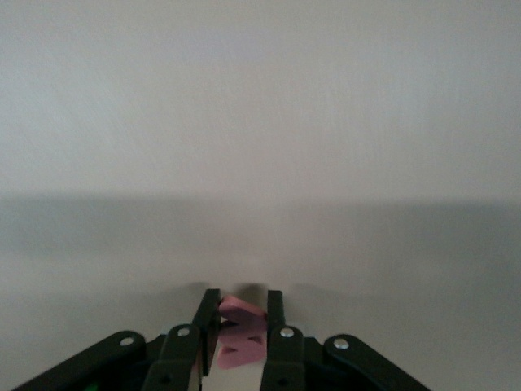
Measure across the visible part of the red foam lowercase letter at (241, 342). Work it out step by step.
Real size ≈ 3.3 cm
Endpoints: (241, 365), (243, 300)
Size in the image = sqrt((243 - 241)^2 + (365 - 300)^2) = 65 px
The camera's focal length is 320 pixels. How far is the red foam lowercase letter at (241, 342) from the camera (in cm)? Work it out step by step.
Distance from the camera = focal length * real size / size in the image = 320 * 3.3 / 65 = 16.2 cm
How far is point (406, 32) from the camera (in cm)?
15.9
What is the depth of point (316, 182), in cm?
16.7
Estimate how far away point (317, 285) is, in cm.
17.2
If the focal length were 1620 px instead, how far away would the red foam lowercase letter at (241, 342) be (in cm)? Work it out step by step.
Distance from the camera = focal length * real size / size in the image = 1620 * 3.3 / 65 = 82.2 cm
